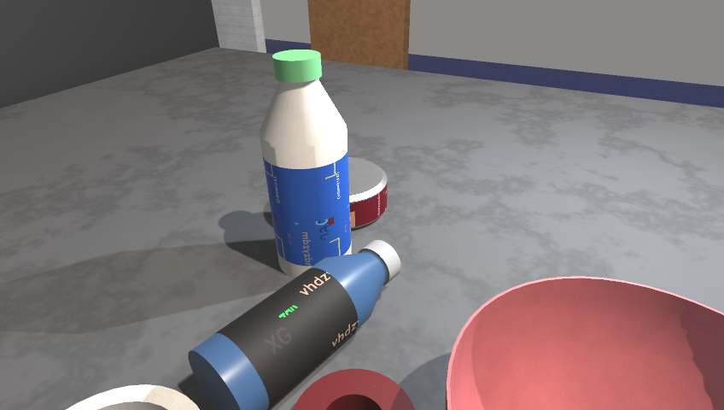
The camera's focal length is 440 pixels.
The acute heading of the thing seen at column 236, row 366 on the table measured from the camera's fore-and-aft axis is 41°.
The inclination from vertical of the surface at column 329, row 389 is 90°.
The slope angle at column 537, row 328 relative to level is 72°.
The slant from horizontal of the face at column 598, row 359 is 62°.
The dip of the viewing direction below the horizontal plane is 32°.
